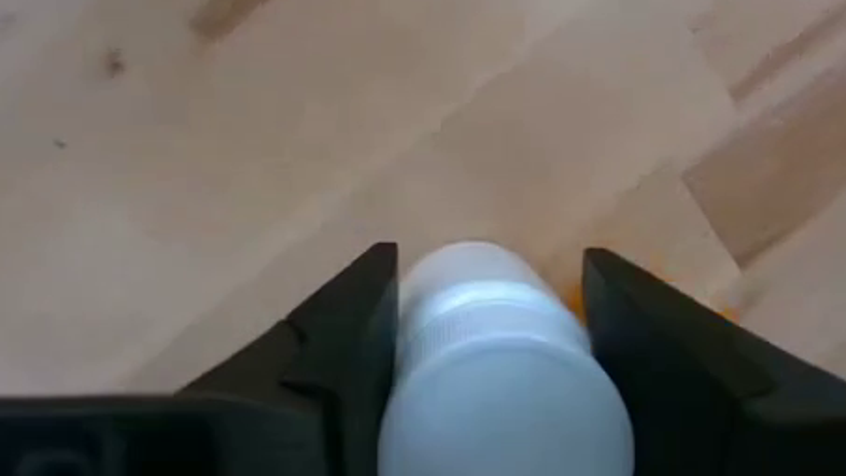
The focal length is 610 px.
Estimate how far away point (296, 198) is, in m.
0.139
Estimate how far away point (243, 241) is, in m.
0.139
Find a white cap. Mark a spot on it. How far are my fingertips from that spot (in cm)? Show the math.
Where the fingertips would meet: pixel (501, 280), depth ≈ 11.0 cm
White cap: pixel (505, 420), depth ≈ 7.6 cm
Ahead = object depth - fingertip depth = 7.6 - 11.0 = -3.4 cm
Right of the fingertips ≈ -0.3 cm
Down from the fingertips ≈ 1.2 cm
Straight-line distance = √(ahead² + right² + down²) = √((-3.4)² + (-0.3)² + 1.2²) = 3.6 cm
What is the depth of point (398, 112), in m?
0.137
